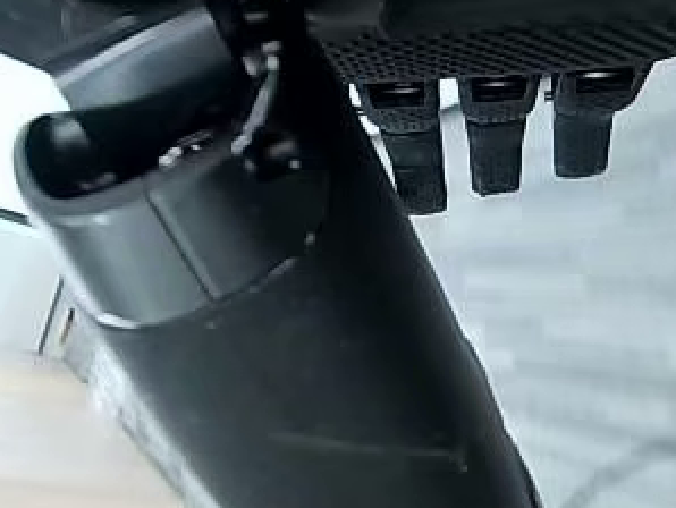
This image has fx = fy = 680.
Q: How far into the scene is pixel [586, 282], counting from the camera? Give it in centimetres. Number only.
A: 104
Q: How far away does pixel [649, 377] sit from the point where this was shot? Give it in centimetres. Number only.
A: 87
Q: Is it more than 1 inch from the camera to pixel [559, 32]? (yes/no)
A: Yes.
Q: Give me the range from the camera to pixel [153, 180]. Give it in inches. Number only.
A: 2
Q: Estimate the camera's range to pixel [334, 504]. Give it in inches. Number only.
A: 3
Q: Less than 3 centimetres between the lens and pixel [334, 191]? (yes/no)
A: No.
